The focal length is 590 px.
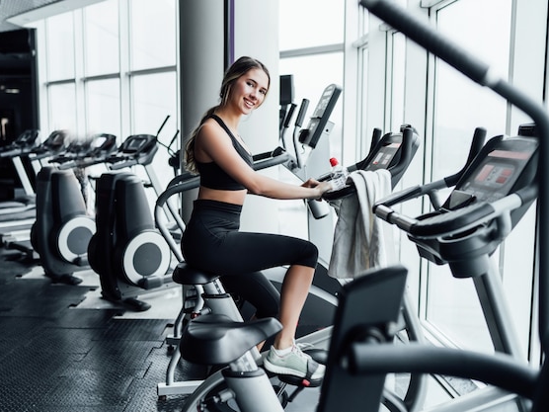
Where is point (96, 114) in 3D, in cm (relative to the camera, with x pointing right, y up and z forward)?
(-277, 143, 916)

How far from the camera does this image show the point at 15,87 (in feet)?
43.0

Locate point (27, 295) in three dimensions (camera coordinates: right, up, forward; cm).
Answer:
(-196, -71, 466)

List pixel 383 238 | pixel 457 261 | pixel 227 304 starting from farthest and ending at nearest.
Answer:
pixel 227 304
pixel 383 238
pixel 457 261

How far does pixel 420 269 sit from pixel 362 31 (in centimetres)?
190

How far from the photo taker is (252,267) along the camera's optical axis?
2.17 meters

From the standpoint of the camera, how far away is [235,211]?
7.57ft

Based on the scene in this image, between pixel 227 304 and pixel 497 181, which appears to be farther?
pixel 227 304

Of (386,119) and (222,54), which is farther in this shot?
(386,119)

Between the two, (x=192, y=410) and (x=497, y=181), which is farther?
(x=192, y=410)

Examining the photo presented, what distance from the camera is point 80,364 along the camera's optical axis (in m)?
3.24

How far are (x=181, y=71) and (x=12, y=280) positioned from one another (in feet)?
9.34

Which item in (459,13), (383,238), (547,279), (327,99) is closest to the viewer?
(547,279)

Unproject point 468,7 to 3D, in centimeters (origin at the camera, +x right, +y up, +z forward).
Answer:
(97, 100, 298)

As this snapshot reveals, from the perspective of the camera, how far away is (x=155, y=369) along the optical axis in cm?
317

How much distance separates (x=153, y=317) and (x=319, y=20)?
272 centimetres

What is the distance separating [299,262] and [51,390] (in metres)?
1.55

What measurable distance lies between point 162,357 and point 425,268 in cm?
166

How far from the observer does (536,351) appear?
7.25ft

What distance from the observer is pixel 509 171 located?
4.46ft

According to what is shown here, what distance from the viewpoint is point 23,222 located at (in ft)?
25.5

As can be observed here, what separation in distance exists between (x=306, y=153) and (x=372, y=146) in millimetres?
636

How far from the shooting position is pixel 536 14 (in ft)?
6.92
